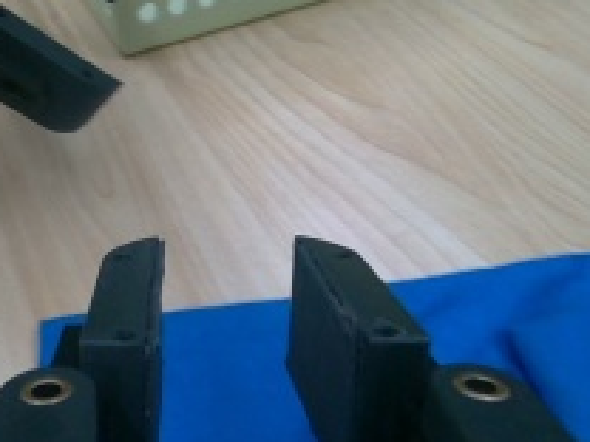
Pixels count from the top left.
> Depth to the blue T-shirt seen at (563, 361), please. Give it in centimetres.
around 20.4 cm
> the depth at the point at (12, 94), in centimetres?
around 15.7 cm
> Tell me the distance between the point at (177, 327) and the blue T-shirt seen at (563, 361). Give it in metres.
around 0.119 m
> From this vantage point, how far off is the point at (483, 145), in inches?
around 11.1 in
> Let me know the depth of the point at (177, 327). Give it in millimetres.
around 205 mm
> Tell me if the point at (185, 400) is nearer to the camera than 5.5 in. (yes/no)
no
